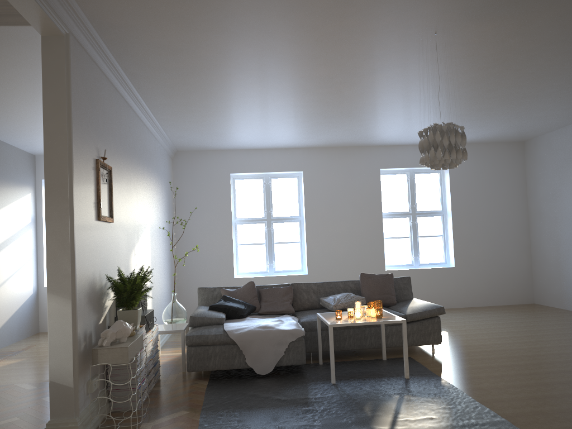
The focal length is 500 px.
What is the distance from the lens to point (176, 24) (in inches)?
138

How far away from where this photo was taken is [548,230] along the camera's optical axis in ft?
26.3

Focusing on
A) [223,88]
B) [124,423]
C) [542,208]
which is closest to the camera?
[124,423]

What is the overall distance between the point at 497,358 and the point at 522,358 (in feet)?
0.72

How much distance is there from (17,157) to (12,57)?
371cm

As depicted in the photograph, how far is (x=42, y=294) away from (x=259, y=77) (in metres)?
5.35

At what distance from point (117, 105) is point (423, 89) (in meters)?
3.12

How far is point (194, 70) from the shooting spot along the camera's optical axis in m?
4.43

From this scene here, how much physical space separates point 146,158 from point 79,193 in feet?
8.33

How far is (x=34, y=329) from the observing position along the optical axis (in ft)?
24.8

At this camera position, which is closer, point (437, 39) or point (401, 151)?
point (437, 39)

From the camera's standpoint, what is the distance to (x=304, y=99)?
5476mm

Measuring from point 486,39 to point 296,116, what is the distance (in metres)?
2.63

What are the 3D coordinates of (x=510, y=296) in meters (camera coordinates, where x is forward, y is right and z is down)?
(8.44, 3.82, 1.27)

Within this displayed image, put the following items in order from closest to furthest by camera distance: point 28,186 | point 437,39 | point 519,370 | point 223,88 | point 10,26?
point 10,26 < point 437,39 < point 519,370 < point 223,88 < point 28,186

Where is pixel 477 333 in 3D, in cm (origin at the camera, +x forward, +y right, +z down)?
(608, 235, 137)

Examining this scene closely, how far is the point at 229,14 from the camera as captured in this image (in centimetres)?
339

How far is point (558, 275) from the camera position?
7.79 meters

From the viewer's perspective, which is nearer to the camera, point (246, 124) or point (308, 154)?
point (246, 124)

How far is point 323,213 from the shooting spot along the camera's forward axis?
324 inches

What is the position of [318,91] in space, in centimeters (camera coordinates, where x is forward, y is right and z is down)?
(521, 34, -137)

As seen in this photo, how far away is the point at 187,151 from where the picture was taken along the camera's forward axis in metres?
8.08

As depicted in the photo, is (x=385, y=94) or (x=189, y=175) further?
(x=189, y=175)
